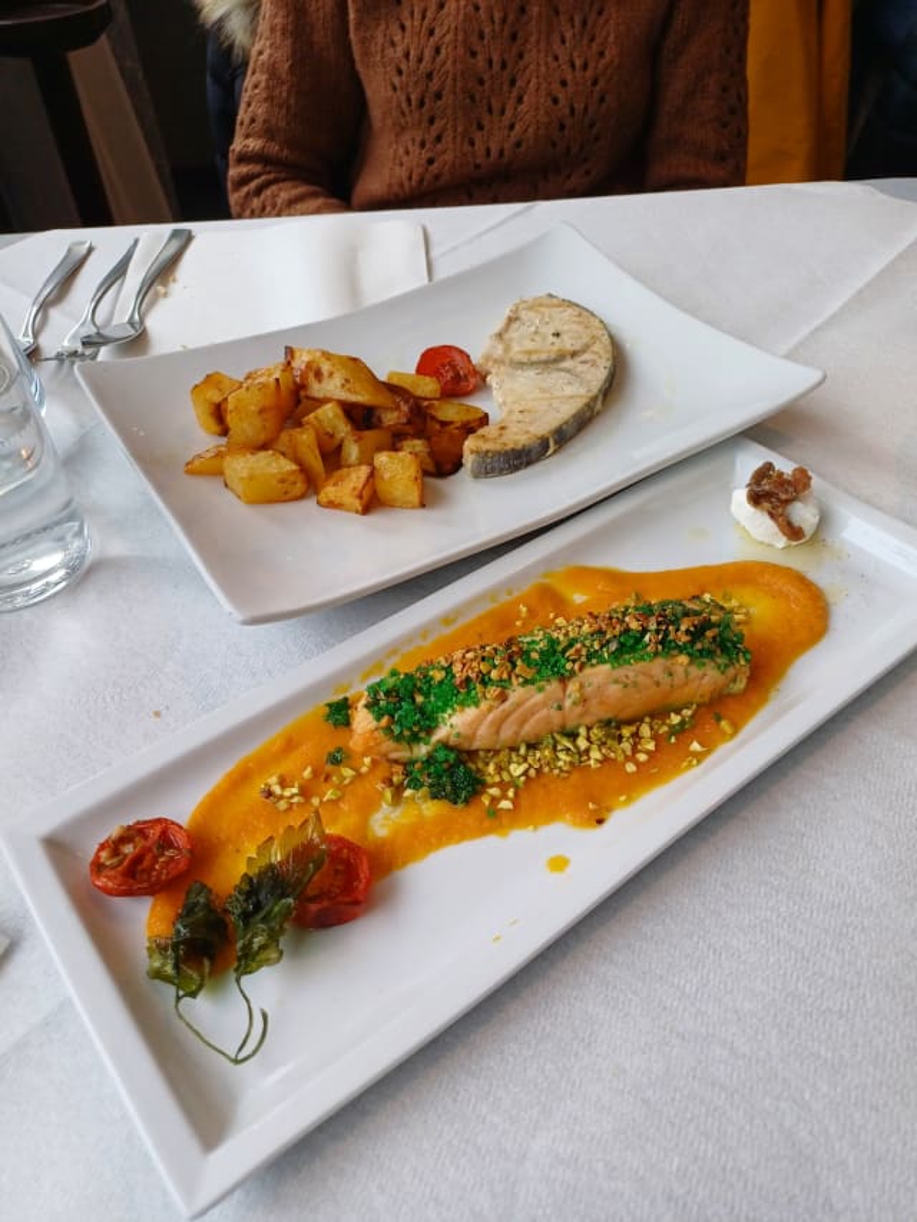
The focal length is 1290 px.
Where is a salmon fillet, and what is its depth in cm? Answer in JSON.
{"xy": [556, 681], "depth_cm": 47.5}
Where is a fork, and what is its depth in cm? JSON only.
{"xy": [141, 295], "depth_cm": 70.0}
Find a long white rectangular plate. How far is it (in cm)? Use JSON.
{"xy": [462, 512], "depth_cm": 56.0}
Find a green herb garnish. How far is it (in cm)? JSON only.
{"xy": [555, 659], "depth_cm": 48.1}
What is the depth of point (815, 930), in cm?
42.6
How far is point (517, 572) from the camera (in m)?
0.531
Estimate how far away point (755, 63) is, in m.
0.824
